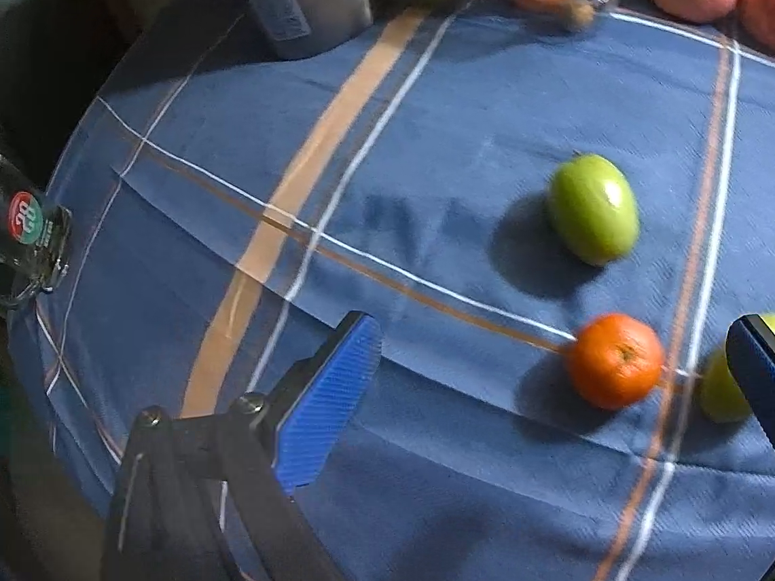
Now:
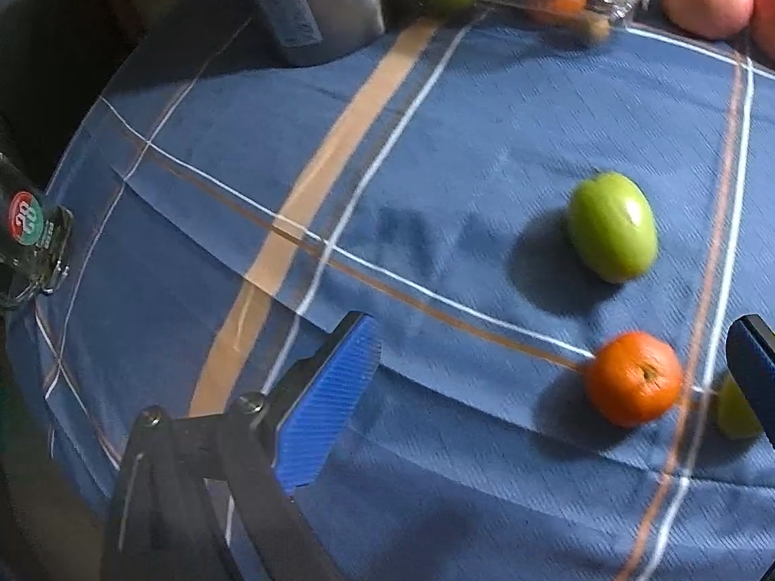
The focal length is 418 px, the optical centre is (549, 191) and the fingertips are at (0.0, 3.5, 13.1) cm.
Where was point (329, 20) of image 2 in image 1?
[316, 13]
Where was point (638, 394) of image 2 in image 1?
[617, 375]
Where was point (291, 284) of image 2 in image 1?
[281, 272]
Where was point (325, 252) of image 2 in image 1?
[312, 239]
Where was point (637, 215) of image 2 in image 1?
[617, 197]
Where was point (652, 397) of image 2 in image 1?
[631, 379]
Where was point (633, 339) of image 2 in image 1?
[613, 321]
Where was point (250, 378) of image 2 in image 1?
[241, 364]
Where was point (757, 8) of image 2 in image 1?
out of view
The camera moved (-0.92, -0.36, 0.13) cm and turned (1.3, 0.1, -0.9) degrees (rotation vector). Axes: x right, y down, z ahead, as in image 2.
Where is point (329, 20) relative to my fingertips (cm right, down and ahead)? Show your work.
Match in image 1: (316, 13)
Lens distortion: too large to triangulate
Estimated depth ≈ 23.9 cm
Right of the camera ≈ -15.0 cm
Down from the camera ≈ -11.7 cm
From the fingertips = (right, down, depth) - fingertips = (-15.0, -11.7, 23.9) - (0.0, 3.5, 13.1) = (-15.0, -15.2, 10.8) cm
Between the fingers? no
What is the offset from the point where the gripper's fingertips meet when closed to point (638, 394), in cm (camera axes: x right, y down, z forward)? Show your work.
Match in image 1: (617, 375)
Lens distortion: too large to triangulate
Estimated depth ≈ 14.1 cm
Right of the camera ≈ 3.3 cm
Down from the camera ≈ 7.6 cm
From the fingertips = (right, down, depth) - fingertips = (3.3, 7.6, 14.1) - (0.0, 3.5, 13.1) = (3.3, 4.1, 1.0) cm
Between the fingers? no
